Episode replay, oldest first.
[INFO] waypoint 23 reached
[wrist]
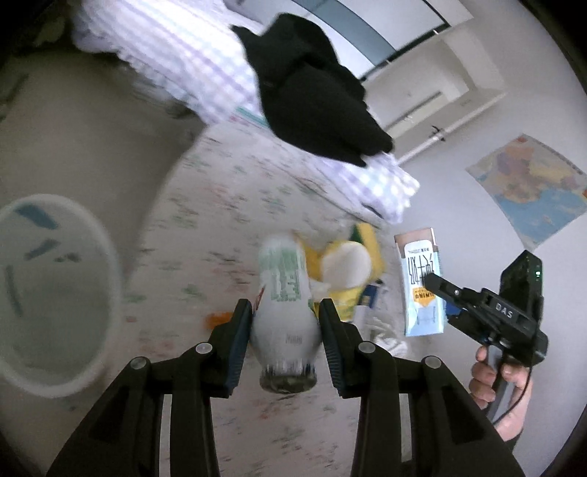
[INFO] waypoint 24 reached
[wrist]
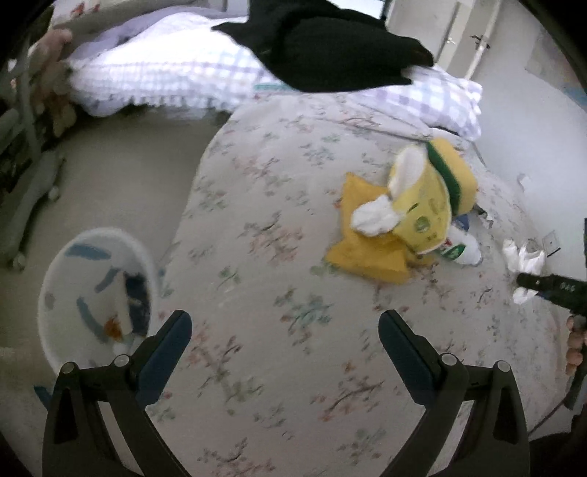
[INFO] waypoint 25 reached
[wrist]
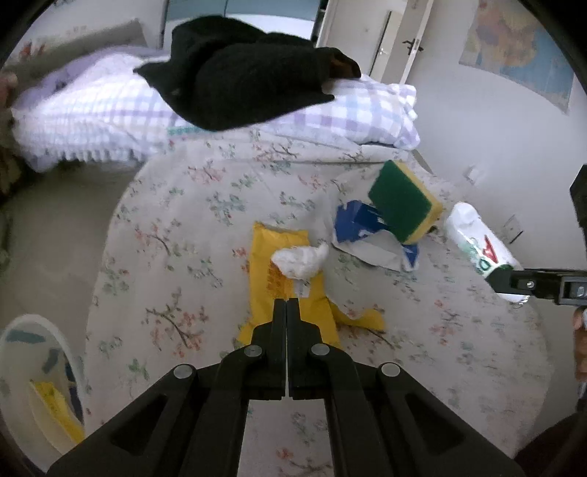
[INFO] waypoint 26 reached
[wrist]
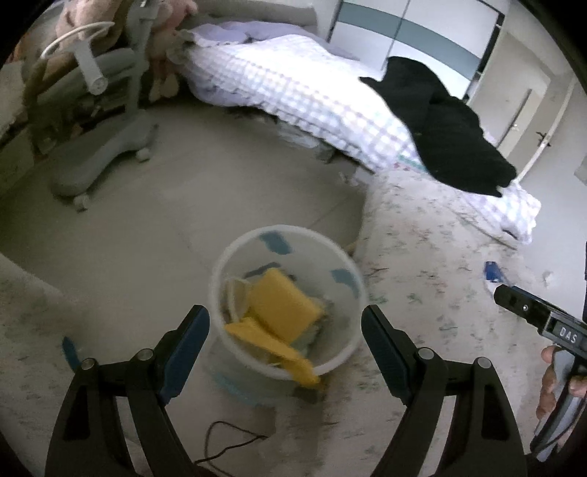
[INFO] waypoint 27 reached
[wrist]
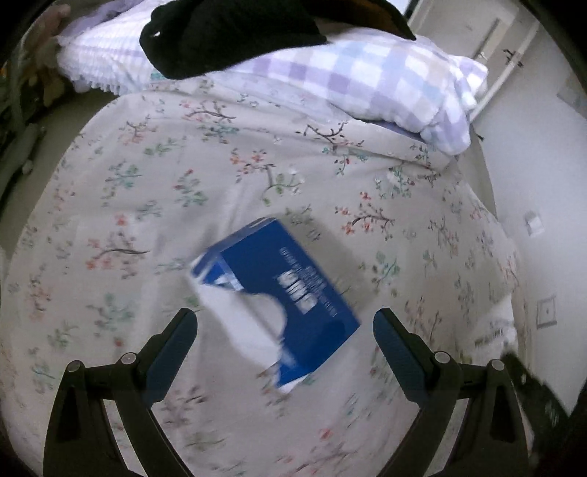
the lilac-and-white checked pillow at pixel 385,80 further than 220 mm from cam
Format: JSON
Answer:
{"result": false}
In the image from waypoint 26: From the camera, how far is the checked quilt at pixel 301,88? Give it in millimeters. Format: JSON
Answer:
{"result_mm": 558}
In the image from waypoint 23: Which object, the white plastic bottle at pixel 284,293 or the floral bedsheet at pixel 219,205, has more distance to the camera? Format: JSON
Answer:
{"result": "floral bedsheet"}
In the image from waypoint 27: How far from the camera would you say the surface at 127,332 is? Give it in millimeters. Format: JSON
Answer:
{"result_mm": 115}
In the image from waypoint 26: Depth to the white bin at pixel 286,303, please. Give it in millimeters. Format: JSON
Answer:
{"result_mm": 255}
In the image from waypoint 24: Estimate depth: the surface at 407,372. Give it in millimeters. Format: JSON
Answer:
{"result_mm": 71}
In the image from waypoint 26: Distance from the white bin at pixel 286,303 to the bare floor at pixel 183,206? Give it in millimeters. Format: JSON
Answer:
{"result_mm": 547}
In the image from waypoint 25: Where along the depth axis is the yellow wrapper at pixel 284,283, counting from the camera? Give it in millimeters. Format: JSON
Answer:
{"result_mm": 173}
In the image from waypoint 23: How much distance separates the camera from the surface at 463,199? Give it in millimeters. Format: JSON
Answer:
{"result_mm": 1247}
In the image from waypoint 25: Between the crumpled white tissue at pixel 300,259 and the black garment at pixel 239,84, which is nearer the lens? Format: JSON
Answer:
{"result": "crumpled white tissue"}
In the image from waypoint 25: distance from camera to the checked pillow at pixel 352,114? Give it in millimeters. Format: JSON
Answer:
{"result_mm": 275}
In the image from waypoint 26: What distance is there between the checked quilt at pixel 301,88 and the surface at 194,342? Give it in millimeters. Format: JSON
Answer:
{"result_mm": 708}
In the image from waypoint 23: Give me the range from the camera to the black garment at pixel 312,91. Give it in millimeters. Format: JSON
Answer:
{"result_mm": 372}
